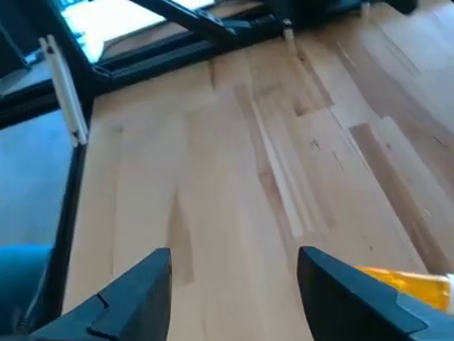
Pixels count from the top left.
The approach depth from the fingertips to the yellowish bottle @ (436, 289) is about 11.2 centimetres.
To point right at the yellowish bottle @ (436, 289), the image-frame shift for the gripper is down.
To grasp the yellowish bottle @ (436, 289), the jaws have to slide right.
